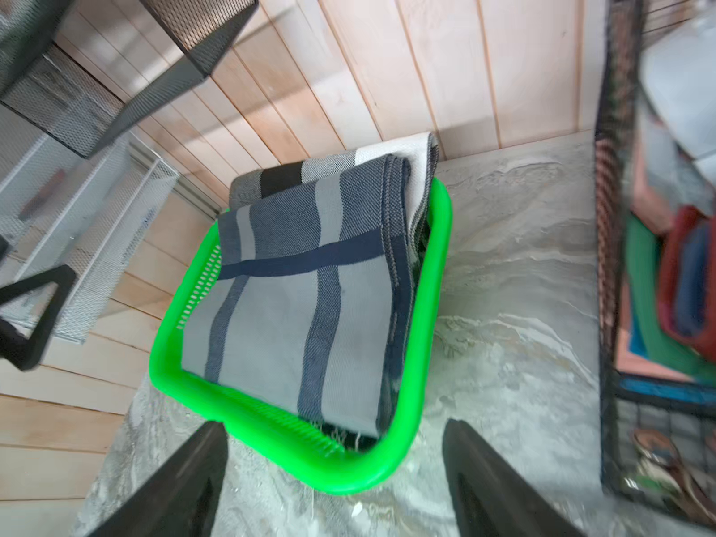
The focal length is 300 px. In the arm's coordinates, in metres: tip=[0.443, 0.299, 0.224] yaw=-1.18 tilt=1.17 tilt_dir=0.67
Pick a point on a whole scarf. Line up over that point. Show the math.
Whole scarf: at (296, 302)
Going straight down, the gripper lands at: (484, 474)
Error right in the image: about -0.125 m
Error up in the image: about 0.135 m
Image right, in the arm's axes = (cos(yaw), sin(yaw)) = (cos(-1.18), sin(-1.18)) = (0.381, -0.925)
Image up, in the arm's axes = (-sin(yaw), cos(yaw)) = (0.925, 0.381)
Move = error right * image right + error up * image up = -0.125 * (0.381, -0.925) + 0.135 * (0.925, 0.381) = (0.077, 0.167) m
Goal = tip + move = (0.443, 0.299) + (0.077, 0.167) = (0.520, 0.466) m
Length of the move = sqrt(0.077^2 + 0.167^2) = 0.184 m
Lined up already (within 0.02 m)? 0.184 >= 0.02, so no
